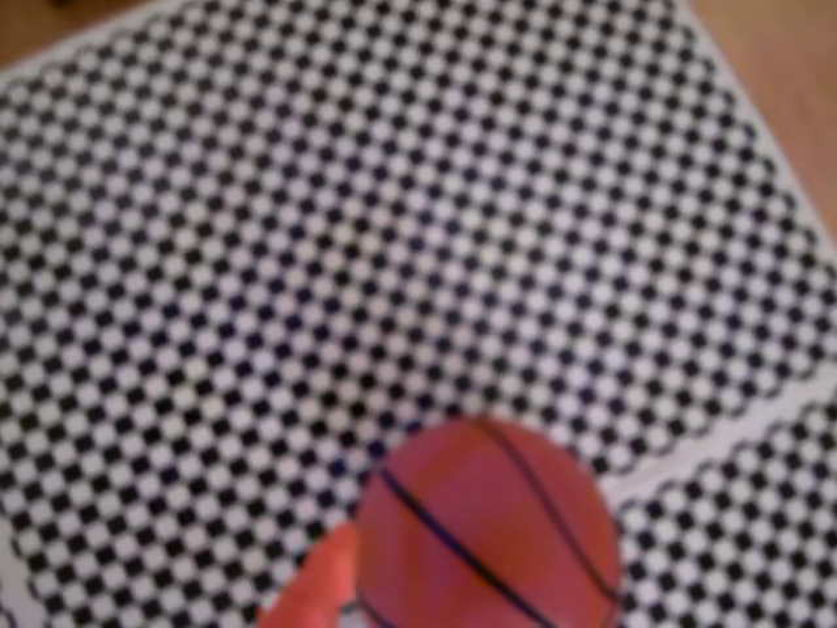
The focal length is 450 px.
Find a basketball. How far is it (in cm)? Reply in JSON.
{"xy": [487, 529], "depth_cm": 8.6}
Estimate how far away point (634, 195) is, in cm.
16.1
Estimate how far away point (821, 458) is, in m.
0.152
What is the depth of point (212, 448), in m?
0.148
